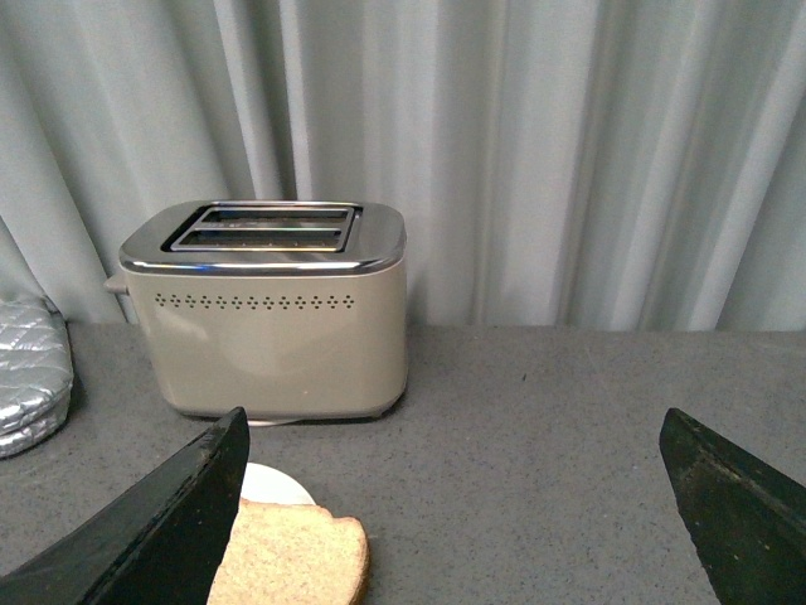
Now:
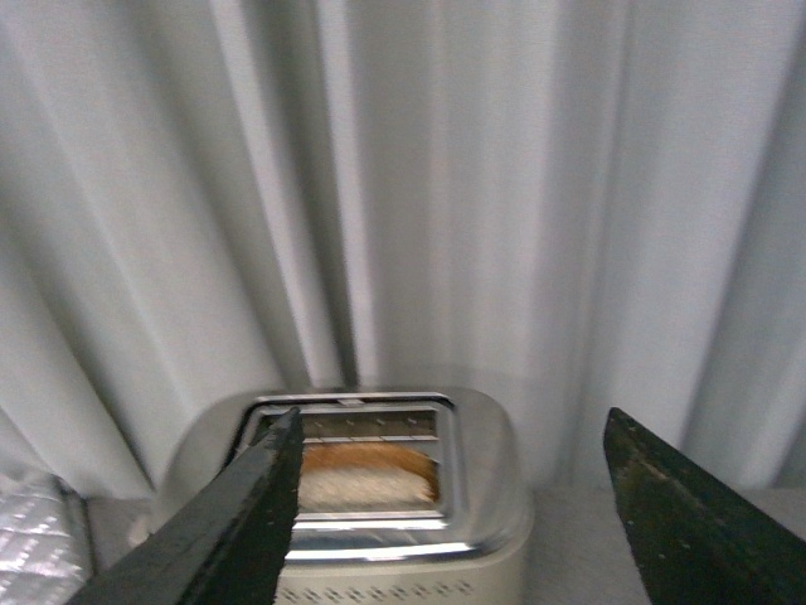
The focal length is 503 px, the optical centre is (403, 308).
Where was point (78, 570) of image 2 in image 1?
[60, 346]
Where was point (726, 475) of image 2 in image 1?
[600, 326]
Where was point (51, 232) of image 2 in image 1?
[50, 65]
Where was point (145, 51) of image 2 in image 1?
out of view
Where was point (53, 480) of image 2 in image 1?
[41, 300]
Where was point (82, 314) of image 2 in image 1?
[72, 147]
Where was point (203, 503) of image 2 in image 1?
on the gripper
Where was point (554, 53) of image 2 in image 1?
out of view
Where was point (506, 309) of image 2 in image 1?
[415, 154]
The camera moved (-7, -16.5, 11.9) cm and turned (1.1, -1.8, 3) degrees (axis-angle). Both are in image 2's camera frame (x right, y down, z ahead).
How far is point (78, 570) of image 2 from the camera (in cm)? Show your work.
In image 1: (60, 346)
Lens distortion: small
Corrected for the turn = (60, 346) rotated by (-1.1, 1.8, -3) degrees = (85, 372)
Shift in y = 372 - 570 = -198 px
Pixels from centre = 372 - 308 = 64 px
Depth = (focal length * move down - pixels from centre * move ahead) / shift = (503 * (-16.5) - 64 * 11.9) / (-198) = (-8299.5 - 761.6) / (-198) = -9061.1 / (-198) = 45.8 cm
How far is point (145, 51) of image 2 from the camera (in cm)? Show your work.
In image 1: out of view, so can't triangulate
Depth: about 34.8 cm
